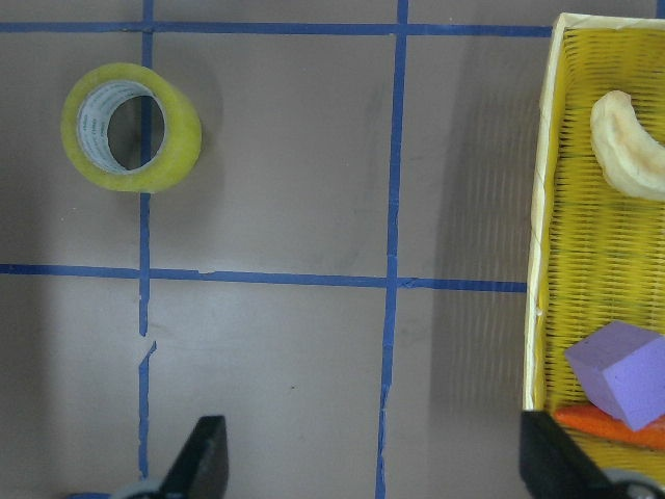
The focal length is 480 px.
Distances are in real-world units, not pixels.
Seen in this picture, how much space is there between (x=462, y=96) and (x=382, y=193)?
0.381ft

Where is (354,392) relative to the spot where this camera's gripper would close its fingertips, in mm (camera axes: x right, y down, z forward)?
(9, 81, 316)

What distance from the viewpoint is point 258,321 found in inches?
18.72

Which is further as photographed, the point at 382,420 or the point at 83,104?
the point at 382,420

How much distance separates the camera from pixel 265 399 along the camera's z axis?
1.580 ft

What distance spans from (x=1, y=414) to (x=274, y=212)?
1.172ft

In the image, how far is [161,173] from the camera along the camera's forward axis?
0.422 metres

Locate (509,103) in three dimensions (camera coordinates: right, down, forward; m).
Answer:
(0.163, -0.137, 0.446)

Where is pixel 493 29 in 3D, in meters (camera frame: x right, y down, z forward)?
(0.146, -0.203, 0.441)

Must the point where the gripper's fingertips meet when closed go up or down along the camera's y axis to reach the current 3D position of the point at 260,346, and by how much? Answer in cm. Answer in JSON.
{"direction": "down", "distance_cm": 3.7}

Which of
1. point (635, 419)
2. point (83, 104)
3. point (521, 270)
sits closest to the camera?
point (635, 419)

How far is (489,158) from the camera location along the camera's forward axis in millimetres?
451

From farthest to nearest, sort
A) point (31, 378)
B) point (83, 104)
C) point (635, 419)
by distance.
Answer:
1. point (31, 378)
2. point (83, 104)
3. point (635, 419)

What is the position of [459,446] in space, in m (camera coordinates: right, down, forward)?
(0.124, 0.192, 0.474)

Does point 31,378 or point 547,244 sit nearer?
point 547,244

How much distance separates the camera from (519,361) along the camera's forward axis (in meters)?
0.465

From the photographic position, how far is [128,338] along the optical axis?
1.589 ft

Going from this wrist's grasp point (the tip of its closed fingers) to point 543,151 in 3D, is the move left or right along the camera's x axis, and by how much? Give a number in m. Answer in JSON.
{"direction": "right", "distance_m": 0.154}

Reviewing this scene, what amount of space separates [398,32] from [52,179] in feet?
1.195

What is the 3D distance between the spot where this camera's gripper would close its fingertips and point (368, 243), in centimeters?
31.1

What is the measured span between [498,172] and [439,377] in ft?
0.673

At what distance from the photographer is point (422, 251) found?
0.461m

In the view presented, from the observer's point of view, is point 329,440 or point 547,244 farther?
point 329,440

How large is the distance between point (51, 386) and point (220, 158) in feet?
0.959

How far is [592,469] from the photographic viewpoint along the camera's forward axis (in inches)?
4.40

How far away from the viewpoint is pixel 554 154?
0.415 m
